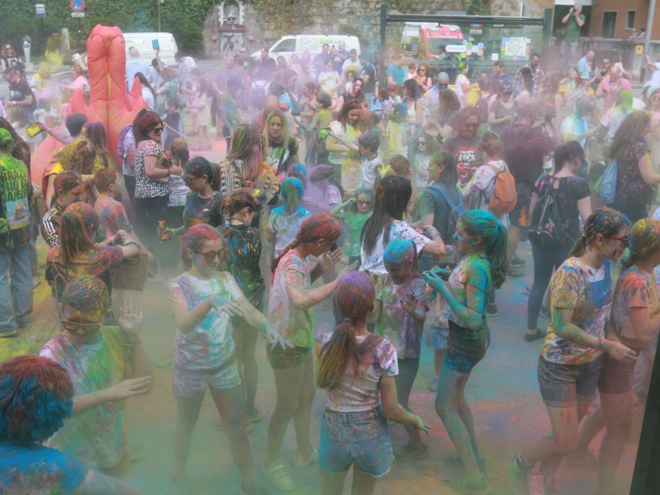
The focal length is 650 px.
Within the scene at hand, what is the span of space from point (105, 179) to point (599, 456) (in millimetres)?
4076

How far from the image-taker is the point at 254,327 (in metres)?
3.70

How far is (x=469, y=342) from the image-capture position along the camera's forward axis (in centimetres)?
367

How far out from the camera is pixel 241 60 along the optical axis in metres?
19.2

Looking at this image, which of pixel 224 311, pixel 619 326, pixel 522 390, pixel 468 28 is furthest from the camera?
pixel 468 28

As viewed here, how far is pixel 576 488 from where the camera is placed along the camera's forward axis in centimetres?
385

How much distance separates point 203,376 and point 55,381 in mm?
1278

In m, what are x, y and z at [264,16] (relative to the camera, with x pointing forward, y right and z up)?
(35.19, -3.57, 12.58)

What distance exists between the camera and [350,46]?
72.1ft

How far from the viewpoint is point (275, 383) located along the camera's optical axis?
4.88 meters

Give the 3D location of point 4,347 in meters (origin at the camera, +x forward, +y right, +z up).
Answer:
(5.52, -2.81, -0.87)

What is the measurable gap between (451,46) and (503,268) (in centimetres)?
1360

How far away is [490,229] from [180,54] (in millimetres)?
31410

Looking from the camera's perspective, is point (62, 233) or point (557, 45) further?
point (557, 45)

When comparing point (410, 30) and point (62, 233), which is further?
point (410, 30)

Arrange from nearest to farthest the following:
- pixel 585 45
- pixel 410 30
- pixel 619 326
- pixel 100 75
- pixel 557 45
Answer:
pixel 619 326
pixel 100 75
pixel 410 30
pixel 557 45
pixel 585 45

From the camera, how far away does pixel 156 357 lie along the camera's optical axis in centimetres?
536

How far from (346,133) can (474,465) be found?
4.79 m

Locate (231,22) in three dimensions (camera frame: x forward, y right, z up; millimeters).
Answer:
(35461, -5407, 12395)

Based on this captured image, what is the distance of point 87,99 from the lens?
8686 millimetres

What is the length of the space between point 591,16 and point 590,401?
35355mm

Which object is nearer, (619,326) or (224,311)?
(224,311)

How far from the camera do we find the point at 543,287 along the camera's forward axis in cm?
575
